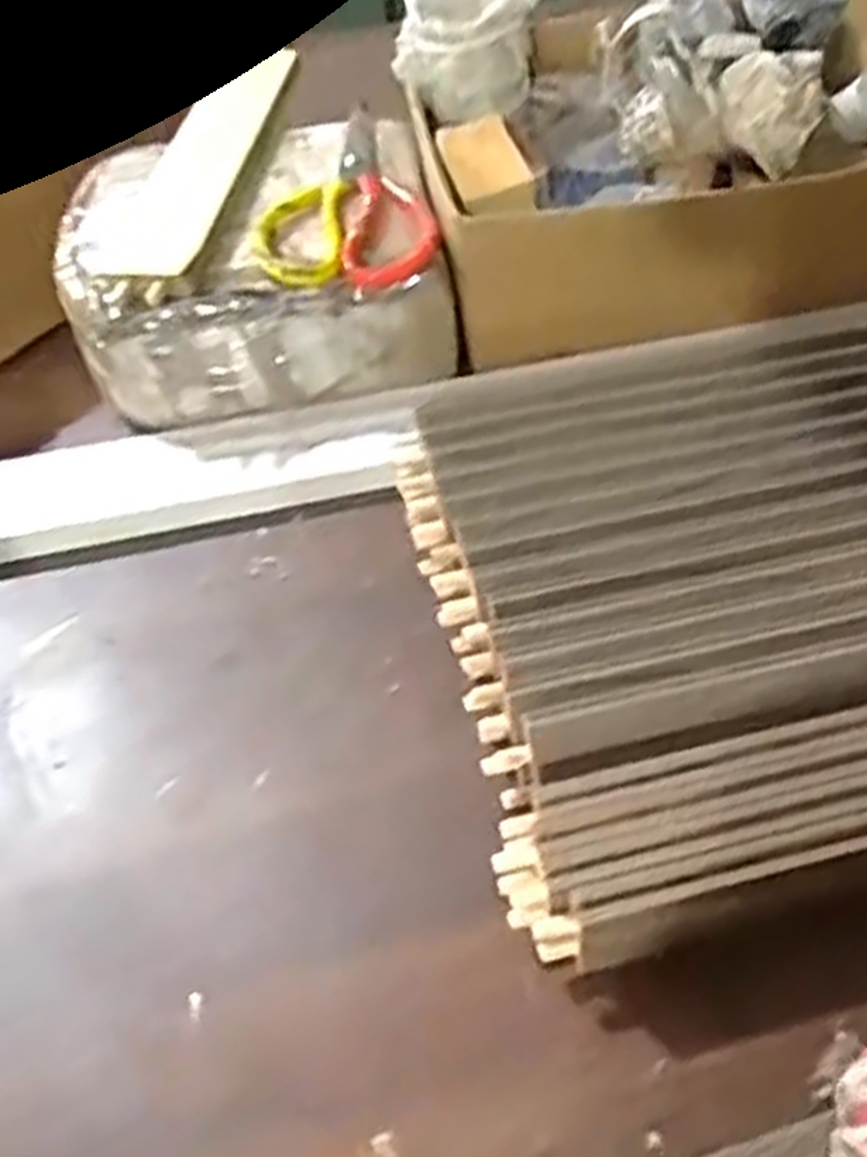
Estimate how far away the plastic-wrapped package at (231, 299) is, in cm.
72.3
